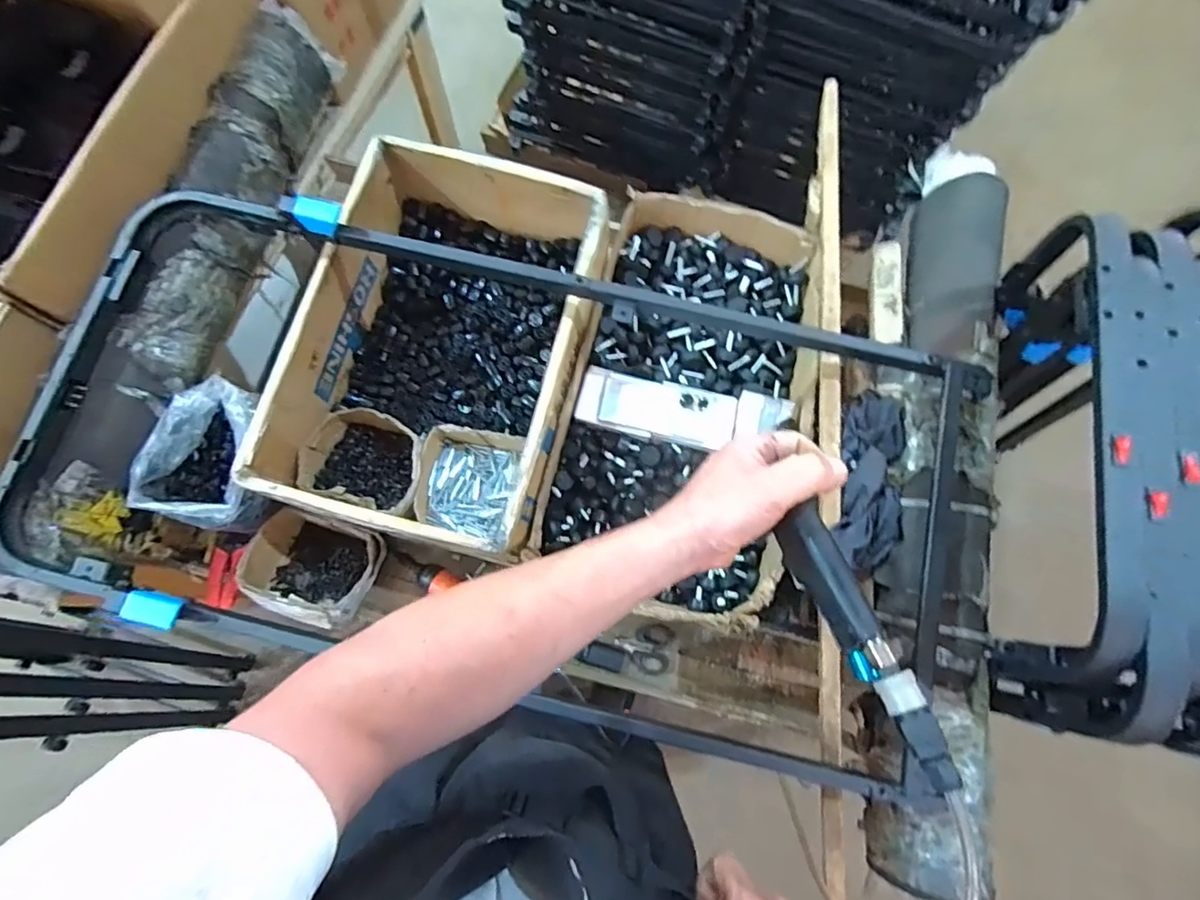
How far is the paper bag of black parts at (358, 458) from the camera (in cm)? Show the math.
Endpoints: (297, 452), (418, 482)
True size ≈ 17.6 cm
Apparent size = √((418 − 297)² + (482 − 452)²) = 125 px
Focal length ≈ 560 px
Distance from the camera = focal length × true size ÷ apparent size = 560 × 17.6 ÷ 125 = 78.8 cm
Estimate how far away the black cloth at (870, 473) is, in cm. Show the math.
Endpoints: (873, 390), (865, 580)
True size ≈ 23.3 cm
Apparent size = √((873 − 865)² + (580 − 390)²) = 190 px
Distance from the camera = focal length × true size ÷ apparent size = 560 × 23.3 ÷ 190 = 68.7 cm
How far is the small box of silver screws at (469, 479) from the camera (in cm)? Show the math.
Endpoints: (482, 430), (456, 533)
True size ≈ 15.2 cm
Apparent size = √((482 − 456)² + (533 − 430)²) = 106 px
Distance from the camera = focal length × true size ÷ apparent size = 560 × 15.2 ÷ 106 = 80.3 cm
